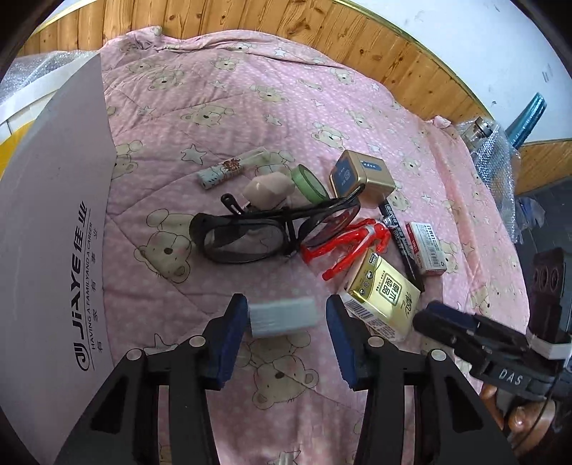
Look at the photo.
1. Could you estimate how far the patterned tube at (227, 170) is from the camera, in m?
0.195
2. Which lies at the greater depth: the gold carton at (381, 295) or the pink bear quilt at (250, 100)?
pink bear quilt
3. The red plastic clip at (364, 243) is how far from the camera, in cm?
19.2
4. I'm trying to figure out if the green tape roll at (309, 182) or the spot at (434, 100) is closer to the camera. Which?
green tape roll at (309, 182)
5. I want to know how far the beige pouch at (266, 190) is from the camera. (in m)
0.159
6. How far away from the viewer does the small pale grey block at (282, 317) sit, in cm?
13.8
